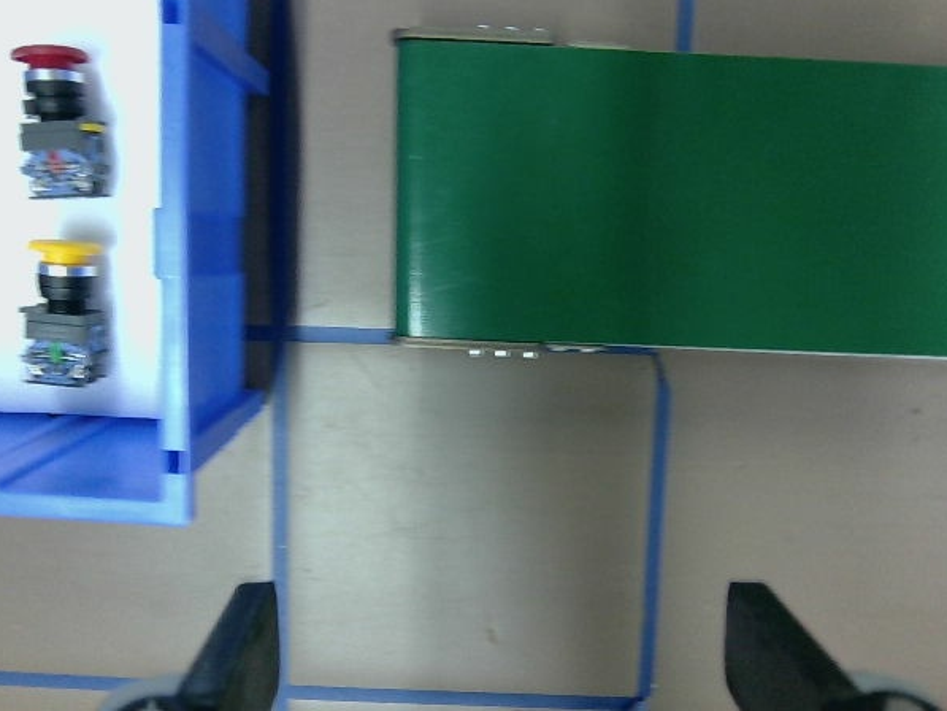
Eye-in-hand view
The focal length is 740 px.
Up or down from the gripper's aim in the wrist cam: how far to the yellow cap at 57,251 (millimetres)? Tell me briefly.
Just 74 mm up.

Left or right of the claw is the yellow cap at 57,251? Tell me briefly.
Left, that's it.

